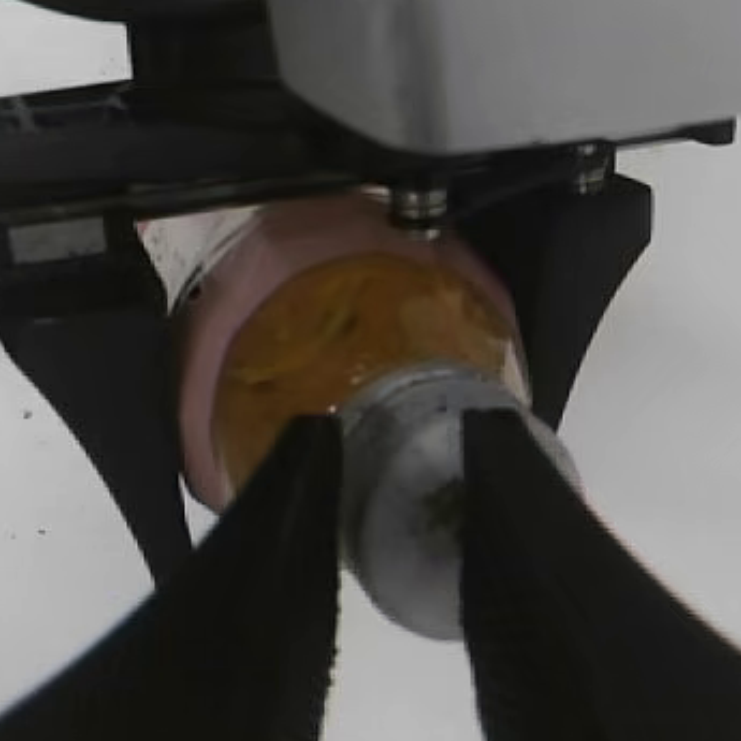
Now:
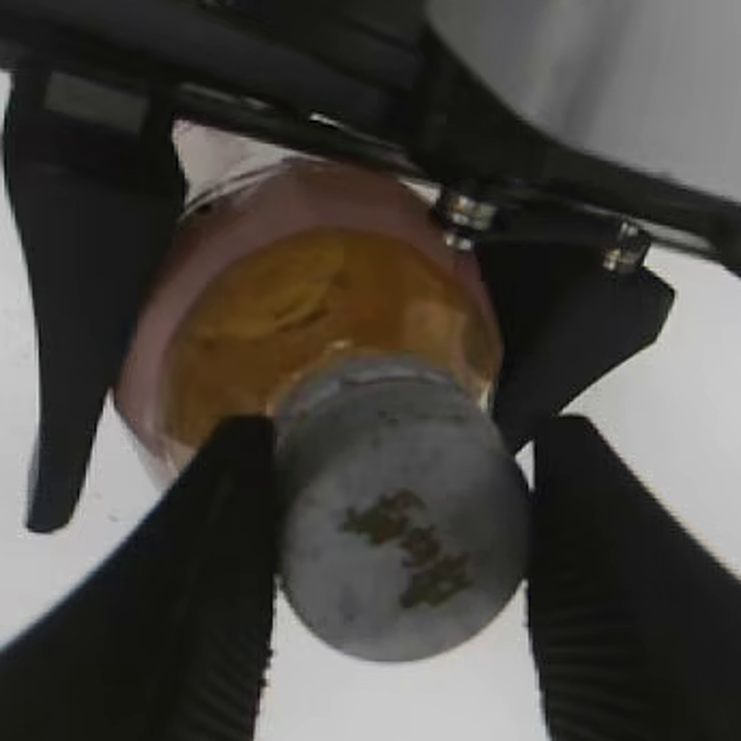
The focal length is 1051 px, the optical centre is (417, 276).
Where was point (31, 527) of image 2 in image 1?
hidden
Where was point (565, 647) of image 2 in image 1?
on the gripper
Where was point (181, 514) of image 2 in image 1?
on the gripper
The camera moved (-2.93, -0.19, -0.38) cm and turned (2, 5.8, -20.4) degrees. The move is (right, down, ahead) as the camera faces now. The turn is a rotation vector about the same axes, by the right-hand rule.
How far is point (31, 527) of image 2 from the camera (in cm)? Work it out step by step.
In image 1: hidden, so can't triangulate
Depth by eye ≈ 16.8 cm
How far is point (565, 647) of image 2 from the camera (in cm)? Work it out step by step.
In image 1: it moves with the camera, so can't triangulate
Depth by eye ≈ 9.8 cm
